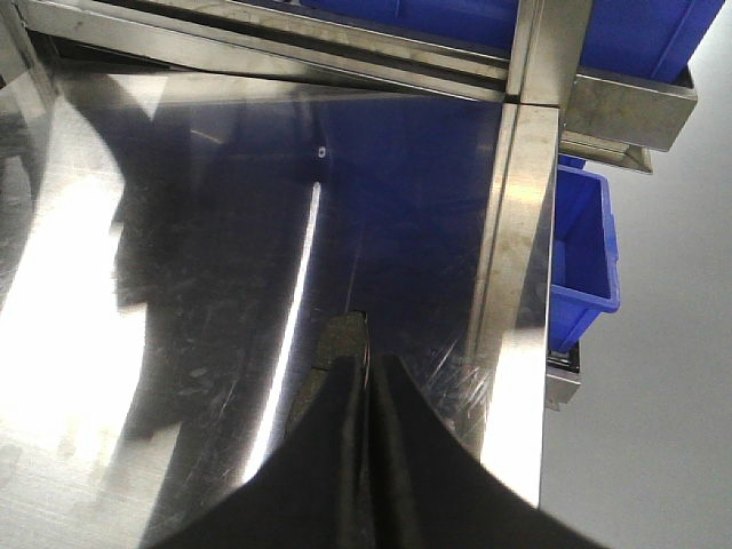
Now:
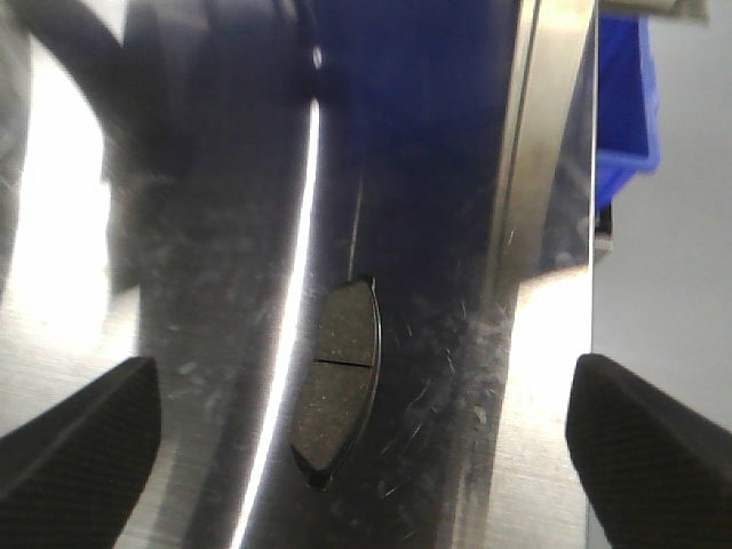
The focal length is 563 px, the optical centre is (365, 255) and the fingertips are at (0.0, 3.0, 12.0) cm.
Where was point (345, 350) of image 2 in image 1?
[339, 361]
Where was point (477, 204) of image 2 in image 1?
[457, 266]
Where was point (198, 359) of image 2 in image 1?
[209, 366]
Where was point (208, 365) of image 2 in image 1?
[217, 371]
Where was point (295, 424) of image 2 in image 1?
[290, 419]
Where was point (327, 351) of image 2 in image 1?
[323, 362]
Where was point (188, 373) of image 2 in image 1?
[198, 376]
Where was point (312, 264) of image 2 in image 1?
[314, 300]
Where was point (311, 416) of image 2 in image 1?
[306, 410]
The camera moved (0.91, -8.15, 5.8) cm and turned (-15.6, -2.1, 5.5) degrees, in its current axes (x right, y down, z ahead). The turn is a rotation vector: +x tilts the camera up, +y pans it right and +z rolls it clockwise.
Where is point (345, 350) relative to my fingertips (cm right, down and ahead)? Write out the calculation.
Match in image 1: (339, 361)
Lens distortion: small
Without the rotation = (339, 361) rotated by (15.6, 2.1, -5.5) degrees = (363, 208)
Disparity in y = 208 − 350 = -142 px
Pixels from centre = 208 − 255 = -47 px
Depth = (focal length × move down − pixels from centre × move ahead) / disparity = (563 × (-8.15) − (-47) × 5.8) / (-142) = (-4588.45 − (-272.6)) / (-142) = -4315.85 / (-142) = 30.4 cm
Right of the camera = (x − centre x) × depth / focal length = (345 − 365) × 30.4 / 563 = -1.1 cm
Down from the camera = (y − centre y) × depth / focal length = (350 − 255) × 30.4 / 563 = 5.1 cm
Offset = (right, down, depth) − fingertips = (-1.1, 5.1, 30.4) − (0.0, 3.0, 12.0) = (-1.1, 2.1, 18.4) cm
Between the fingers? no
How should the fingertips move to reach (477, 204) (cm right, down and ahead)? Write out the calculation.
Match in image 1: (457, 266)
Lens distortion: small
Without the rotation = (457, 266) rotated by (15.6, 2.1, -5.5) degrees = (475, 99)
Disparity in y = 99 − 204 = -105 px
Pixels from centre = 99 − 255 = -156 px
Depth = (focal length × move down − pixels from centre × move ahead) / disparity = (563 × (-8.15) − (-156) × 5.8) / (-105) = (-4588.45 − (-904.8)) / (-105) = -3683.65 / (-105) = 35.1 cm
Right of the camera = (x − centre x) × depth / focal length = (477 − 365) × 35.1 / 563 = 7.0 cm
Down from the camera = (y − centre y) × depth / focal length = (204 − 255) × 35.1 / 563 = -3.2 cm
Offset = (right, down, depth) − fingertips = (7.0, -3.2, 35.1) − (0.0, 3.0, 12.0) = (7.0, -6.2, 23.1) cm
Between the fingers? no
